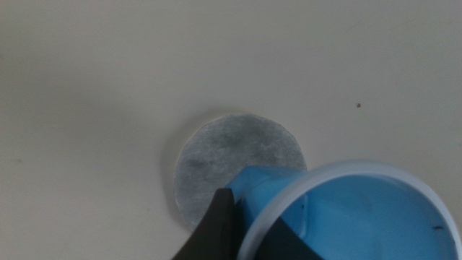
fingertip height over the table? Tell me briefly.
The drop is 0.089m.
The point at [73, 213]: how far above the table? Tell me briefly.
Its height is 0.000m.
